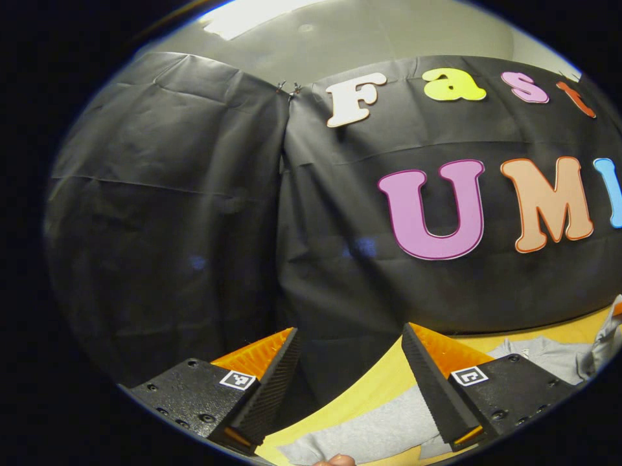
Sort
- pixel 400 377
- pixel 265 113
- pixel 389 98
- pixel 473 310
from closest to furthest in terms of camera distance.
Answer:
1. pixel 400 377
2. pixel 473 310
3. pixel 389 98
4. pixel 265 113

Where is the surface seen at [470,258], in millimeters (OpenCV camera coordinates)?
(461, 85, 469)

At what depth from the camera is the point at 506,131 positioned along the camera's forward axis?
0.353 metres

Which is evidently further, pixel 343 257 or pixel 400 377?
pixel 343 257

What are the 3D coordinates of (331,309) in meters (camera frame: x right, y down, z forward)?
(0.066, 0.312, 0.701)

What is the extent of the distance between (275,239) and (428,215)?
550 mm

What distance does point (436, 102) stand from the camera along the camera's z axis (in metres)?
0.503

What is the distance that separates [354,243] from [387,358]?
451 millimetres

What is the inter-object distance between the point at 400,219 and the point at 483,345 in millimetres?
541

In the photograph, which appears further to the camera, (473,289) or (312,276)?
(312,276)

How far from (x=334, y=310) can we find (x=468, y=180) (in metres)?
0.665

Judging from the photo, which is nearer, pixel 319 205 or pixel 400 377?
pixel 400 377

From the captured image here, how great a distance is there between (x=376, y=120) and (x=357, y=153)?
0.573 ft

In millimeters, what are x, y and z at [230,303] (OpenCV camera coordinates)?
(-236, 224, 532)

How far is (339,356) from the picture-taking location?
0.669 meters

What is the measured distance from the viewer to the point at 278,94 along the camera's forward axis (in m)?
0.836

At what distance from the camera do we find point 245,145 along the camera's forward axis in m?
0.652

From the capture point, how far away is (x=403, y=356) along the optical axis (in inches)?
18.48

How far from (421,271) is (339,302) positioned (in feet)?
1.030

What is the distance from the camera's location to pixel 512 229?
382mm

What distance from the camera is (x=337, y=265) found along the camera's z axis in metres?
0.717

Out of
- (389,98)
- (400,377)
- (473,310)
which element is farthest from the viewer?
(389,98)

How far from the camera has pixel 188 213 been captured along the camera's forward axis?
1.537 ft
